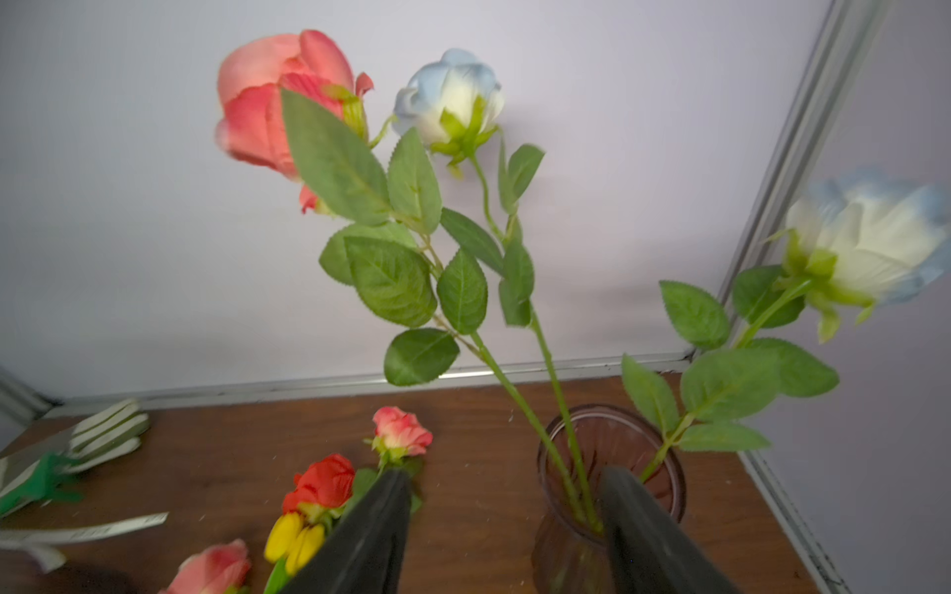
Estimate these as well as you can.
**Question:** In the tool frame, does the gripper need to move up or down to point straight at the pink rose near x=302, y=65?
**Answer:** up

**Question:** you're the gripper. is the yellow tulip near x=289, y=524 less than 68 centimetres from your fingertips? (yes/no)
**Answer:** yes

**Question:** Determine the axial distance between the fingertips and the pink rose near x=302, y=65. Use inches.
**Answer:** 4.9 inches

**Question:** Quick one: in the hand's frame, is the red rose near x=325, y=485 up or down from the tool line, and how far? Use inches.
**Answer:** down by 11.4 inches

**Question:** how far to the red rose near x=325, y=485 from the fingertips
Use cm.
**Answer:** 40.6 centimetres

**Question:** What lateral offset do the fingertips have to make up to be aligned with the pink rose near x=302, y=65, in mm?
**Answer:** left by 89 millimetres

